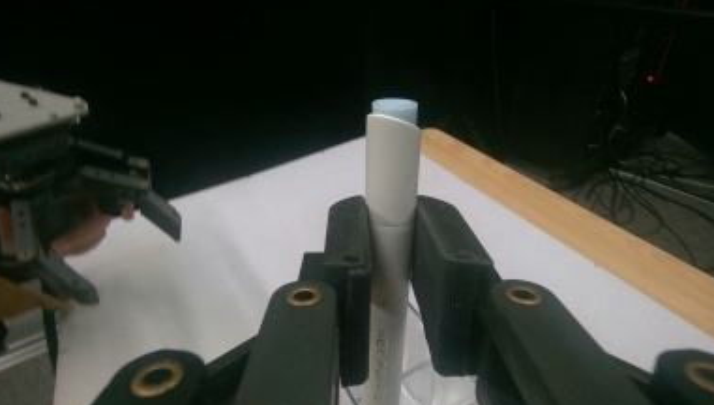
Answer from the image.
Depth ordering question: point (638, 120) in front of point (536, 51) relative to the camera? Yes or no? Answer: no
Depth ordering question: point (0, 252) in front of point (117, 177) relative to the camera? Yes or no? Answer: yes
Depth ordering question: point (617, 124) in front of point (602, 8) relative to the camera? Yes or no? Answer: no
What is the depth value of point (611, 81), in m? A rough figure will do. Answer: about 1.7 meters
